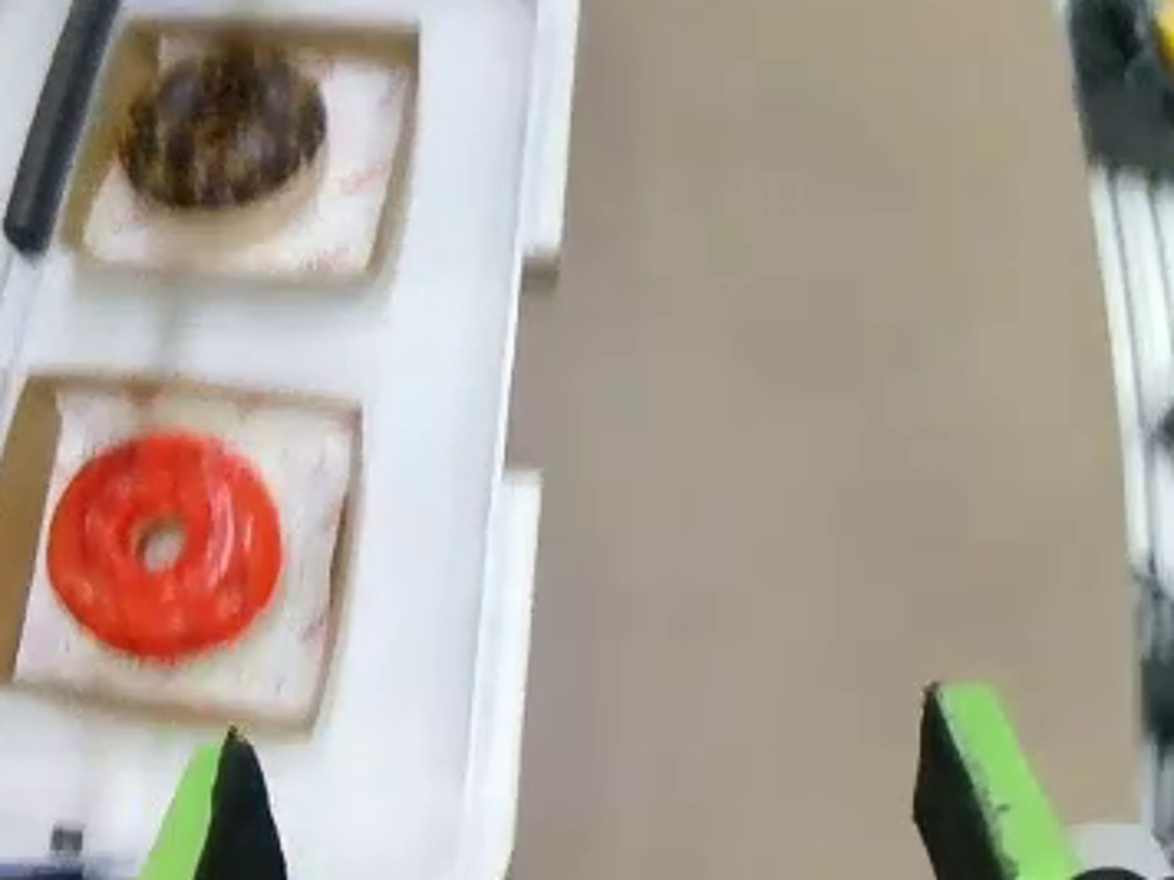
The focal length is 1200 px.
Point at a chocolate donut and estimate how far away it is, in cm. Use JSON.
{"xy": [232, 126], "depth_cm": 50.1}
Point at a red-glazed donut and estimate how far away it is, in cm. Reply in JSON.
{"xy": [179, 482], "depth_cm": 44.4}
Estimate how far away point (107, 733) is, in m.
0.434
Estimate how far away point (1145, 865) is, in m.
0.102
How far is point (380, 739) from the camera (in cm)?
43.2
